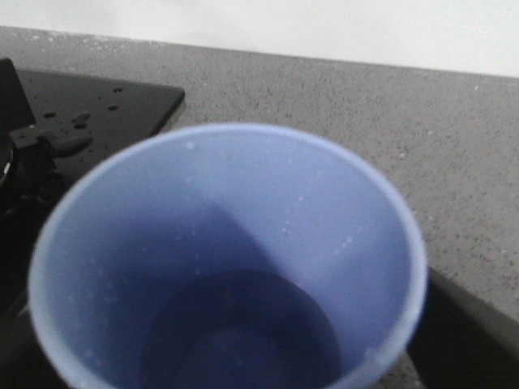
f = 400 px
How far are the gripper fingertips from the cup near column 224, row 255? Close to 1.4 inches.
